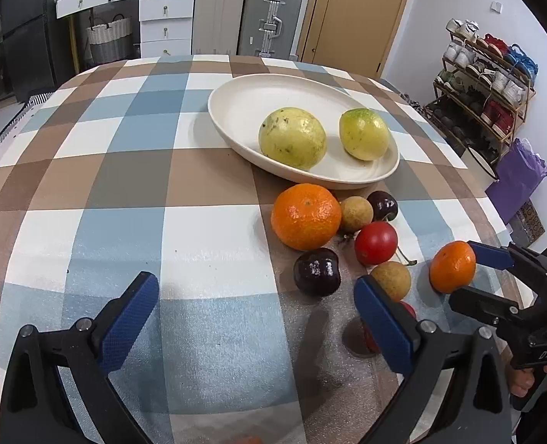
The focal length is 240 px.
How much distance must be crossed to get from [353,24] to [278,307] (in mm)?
2710

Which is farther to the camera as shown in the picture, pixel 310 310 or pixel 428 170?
pixel 428 170

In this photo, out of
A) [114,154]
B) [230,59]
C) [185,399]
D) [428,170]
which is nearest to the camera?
[185,399]

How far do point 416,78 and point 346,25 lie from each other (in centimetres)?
87.9

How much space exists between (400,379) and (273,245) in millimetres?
124

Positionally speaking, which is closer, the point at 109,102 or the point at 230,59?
the point at 109,102

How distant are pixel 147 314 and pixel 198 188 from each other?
97 millimetres

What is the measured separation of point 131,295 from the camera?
80 mm

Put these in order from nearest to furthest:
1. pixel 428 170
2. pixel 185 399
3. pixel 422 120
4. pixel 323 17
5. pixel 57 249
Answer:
pixel 185 399 → pixel 57 249 → pixel 428 170 → pixel 422 120 → pixel 323 17

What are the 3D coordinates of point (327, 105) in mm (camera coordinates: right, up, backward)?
(72, 148, -273)

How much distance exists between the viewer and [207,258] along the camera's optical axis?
13.2 centimetres

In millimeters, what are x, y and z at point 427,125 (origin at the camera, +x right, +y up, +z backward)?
(316, 185, -375)

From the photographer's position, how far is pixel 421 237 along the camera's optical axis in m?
0.184

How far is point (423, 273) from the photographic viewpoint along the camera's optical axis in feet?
0.528

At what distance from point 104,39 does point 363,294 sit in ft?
6.030

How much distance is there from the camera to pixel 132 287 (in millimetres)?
85

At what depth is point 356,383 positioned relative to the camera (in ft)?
0.345

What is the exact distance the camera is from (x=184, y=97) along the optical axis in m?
0.235

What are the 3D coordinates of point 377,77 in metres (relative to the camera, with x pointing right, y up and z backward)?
(1.285, 1.693, -2.249)

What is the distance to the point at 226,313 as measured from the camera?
11.6 centimetres

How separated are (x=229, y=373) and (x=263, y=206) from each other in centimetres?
10.9

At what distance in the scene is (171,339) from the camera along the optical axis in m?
0.101

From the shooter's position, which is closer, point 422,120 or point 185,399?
point 185,399
